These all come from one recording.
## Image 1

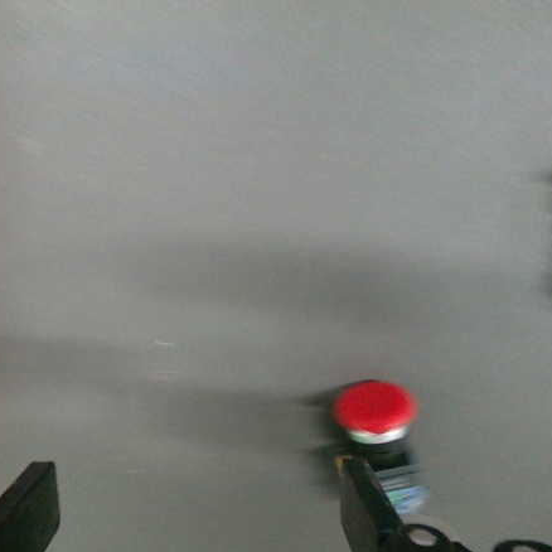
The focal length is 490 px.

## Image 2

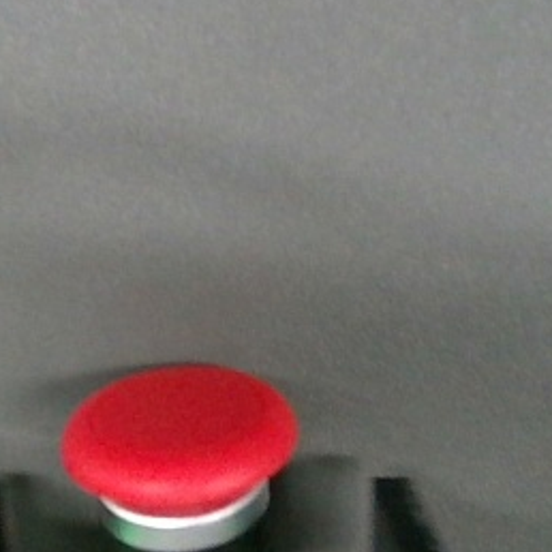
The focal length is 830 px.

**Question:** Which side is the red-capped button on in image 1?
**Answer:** right

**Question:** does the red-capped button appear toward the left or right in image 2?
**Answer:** left

